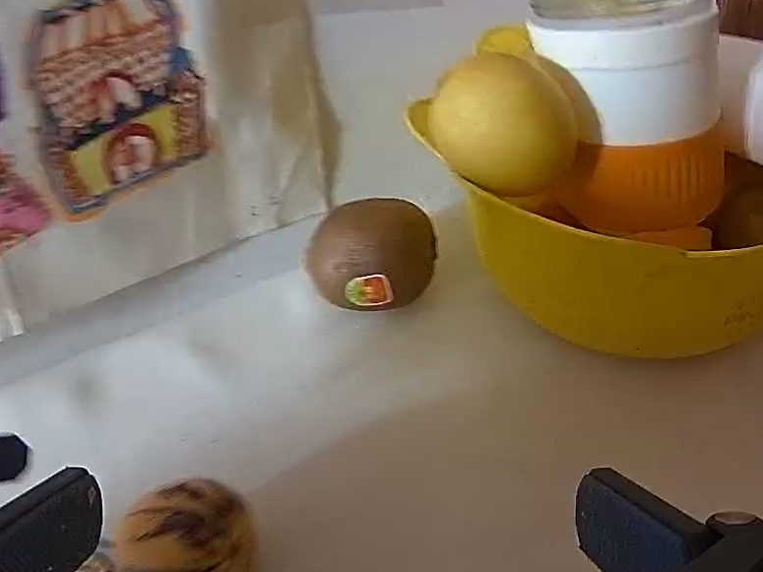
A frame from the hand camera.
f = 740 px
Operator: What gripper opening do I need for the brown fruit at pixel [370, 256]?
Robot: 66 millimeters
Operator: How far from the camera would you say the yellow bowl is?
Robot: 280 millimeters
Operator: Judging by the image, how wide do you think the large yellow fruit at pixel [502, 123] is?
Robot: 58 millimeters
